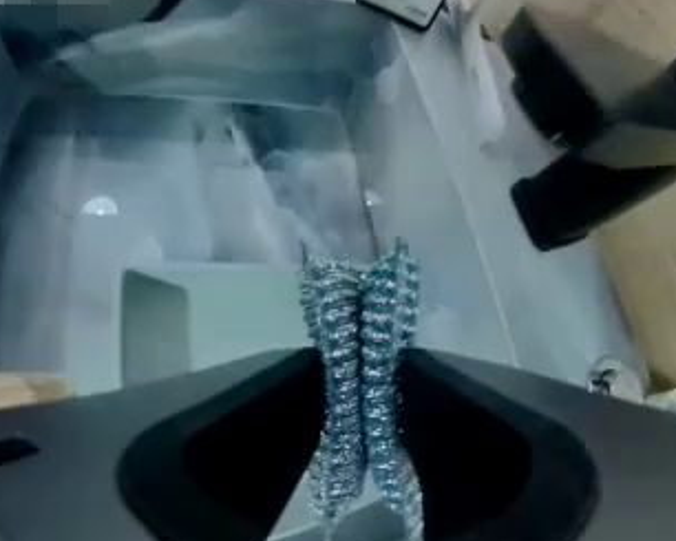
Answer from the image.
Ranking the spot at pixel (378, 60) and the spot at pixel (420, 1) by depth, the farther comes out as the spot at pixel (378, 60).
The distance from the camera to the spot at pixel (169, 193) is 26.5 cm.
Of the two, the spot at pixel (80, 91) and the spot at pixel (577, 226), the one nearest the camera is the spot at pixel (577, 226).
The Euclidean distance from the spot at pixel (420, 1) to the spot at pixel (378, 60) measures 6.7 cm.
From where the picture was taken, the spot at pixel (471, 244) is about 18.0 cm away.
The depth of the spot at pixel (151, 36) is 21.6 cm.
